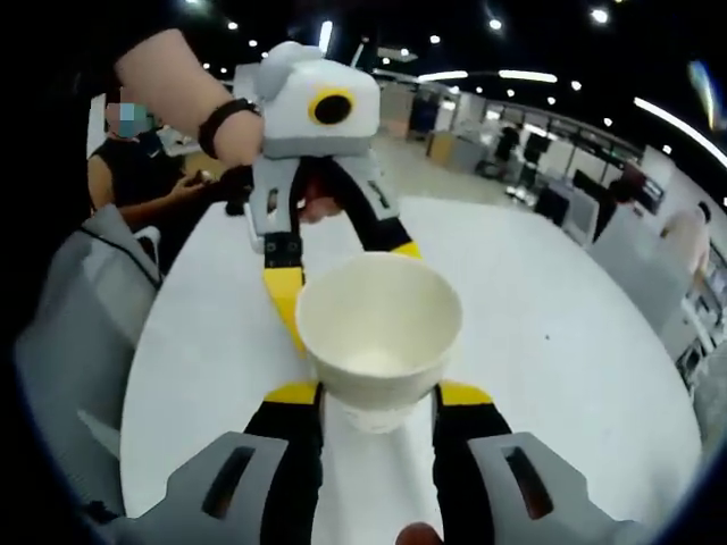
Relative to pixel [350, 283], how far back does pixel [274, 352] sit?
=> I'd say 11.3 cm.
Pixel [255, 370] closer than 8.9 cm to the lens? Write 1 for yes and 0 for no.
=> 0
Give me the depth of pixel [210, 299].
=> Close to 27.7 cm.
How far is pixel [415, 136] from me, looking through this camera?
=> Its depth is about 556.3 cm.
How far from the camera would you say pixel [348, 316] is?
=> 12.9 cm from the camera.
